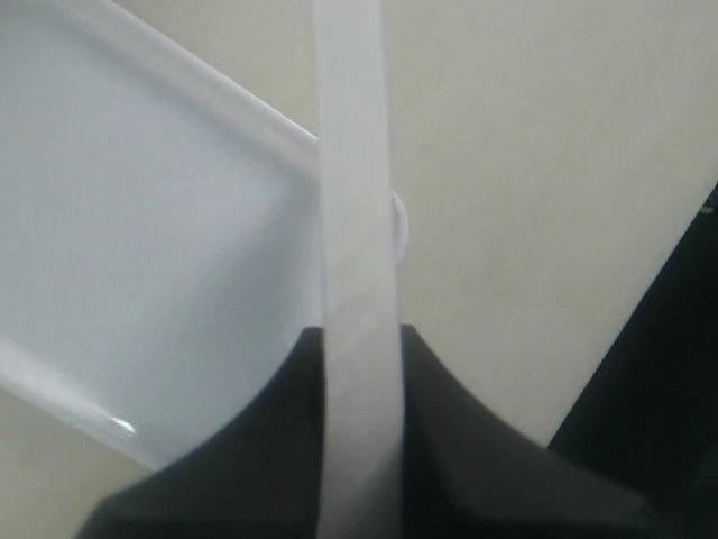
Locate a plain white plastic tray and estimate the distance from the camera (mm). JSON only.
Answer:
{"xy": [136, 225], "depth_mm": 304}

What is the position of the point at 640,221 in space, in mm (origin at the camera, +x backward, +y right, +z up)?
(-348, 177, 14)

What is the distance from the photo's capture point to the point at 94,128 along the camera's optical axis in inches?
11.94

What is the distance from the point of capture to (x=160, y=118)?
0.31 meters

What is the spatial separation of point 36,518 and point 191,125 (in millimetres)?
226

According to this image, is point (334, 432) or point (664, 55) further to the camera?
point (664, 55)

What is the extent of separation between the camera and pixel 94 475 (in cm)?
29.9

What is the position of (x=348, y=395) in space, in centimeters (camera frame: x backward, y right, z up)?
(-9.2, -0.1, -2.5)

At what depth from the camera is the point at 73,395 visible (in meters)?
0.30

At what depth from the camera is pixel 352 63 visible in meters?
0.10

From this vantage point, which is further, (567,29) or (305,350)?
(567,29)

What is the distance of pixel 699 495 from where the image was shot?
33.6cm

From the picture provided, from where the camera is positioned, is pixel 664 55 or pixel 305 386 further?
pixel 664 55

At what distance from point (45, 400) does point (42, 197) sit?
0.355 feet

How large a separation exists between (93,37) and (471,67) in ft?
0.71

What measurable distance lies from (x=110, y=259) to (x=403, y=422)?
254 millimetres

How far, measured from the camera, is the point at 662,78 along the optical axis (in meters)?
0.35

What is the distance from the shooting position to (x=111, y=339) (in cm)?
30.1
